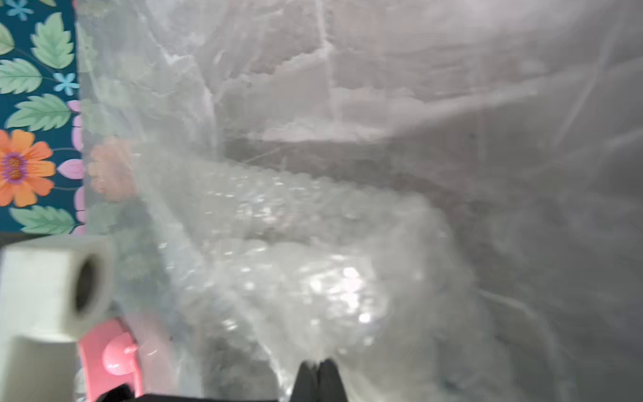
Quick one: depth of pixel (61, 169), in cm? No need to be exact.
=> 48 centimeters
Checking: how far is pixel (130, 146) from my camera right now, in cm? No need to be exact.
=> 29 centimeters
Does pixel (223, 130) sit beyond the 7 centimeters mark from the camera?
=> yep
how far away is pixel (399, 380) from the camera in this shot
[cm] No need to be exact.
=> 11 centimeters
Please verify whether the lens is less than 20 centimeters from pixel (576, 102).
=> yep
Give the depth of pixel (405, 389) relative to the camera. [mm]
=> 112 millimeters
